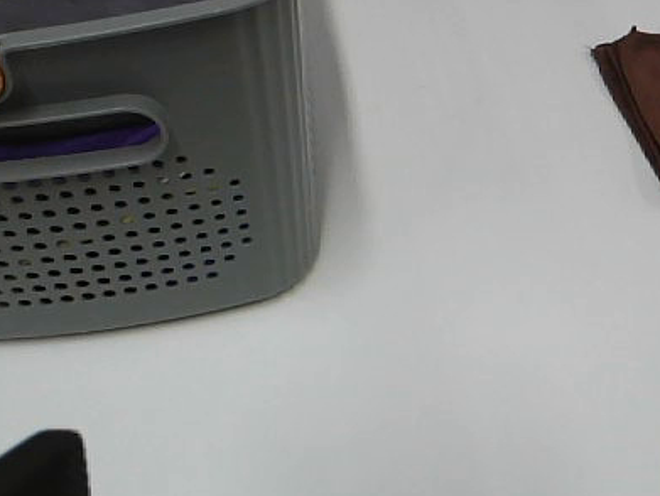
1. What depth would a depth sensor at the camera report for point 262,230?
15.6 inches
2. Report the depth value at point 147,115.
13.0 inches
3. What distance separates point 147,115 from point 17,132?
2.1 inches
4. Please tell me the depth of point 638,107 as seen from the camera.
20.1 inches
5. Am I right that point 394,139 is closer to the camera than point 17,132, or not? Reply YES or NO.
NO
